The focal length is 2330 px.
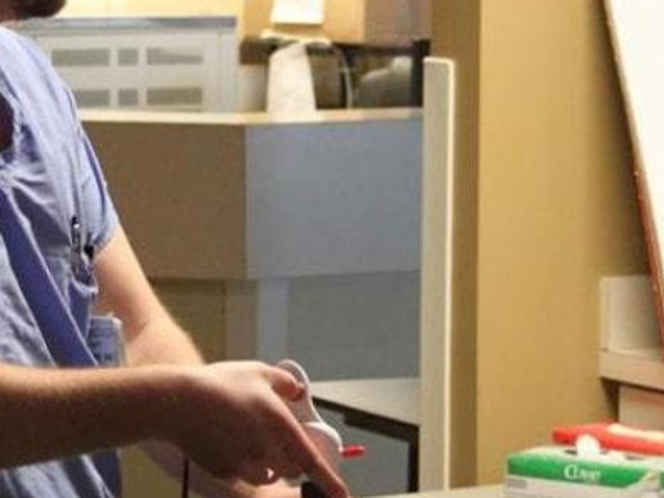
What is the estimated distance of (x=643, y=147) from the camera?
10.7ft

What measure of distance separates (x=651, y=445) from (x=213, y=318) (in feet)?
4.33

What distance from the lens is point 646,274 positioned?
3413 millimetres

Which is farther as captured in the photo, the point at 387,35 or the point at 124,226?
the point at 387,35

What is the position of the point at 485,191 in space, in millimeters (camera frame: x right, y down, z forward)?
(217, -82, 3289)

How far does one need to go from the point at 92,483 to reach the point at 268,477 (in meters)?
0.23

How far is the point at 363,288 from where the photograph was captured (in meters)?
4.23

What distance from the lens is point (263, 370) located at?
1.72 meters

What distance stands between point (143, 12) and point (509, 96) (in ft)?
14.8

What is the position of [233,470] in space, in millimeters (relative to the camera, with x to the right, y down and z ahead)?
(-71, 160, 1689)

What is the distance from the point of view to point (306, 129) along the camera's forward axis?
4.09 m

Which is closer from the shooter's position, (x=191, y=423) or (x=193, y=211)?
(x=191, y=423)

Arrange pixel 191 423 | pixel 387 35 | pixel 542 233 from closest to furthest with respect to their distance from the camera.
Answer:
pixel 191 423 < pixel 542 233 < pixel 387 35

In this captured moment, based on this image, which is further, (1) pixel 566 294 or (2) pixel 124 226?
(2) pixel 124 226

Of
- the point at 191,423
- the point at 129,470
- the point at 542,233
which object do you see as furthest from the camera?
the point at 129,470

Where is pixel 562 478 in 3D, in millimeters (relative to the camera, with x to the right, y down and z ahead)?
(283, 282, 2850)

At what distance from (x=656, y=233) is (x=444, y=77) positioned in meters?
0.37

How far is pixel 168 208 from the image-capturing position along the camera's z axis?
408 centimetres

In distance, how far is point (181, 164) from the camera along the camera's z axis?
13.3ft

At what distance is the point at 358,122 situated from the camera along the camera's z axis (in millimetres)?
4125

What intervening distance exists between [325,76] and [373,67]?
0.60 ft

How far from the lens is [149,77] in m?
5.06

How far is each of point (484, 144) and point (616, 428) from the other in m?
0.48
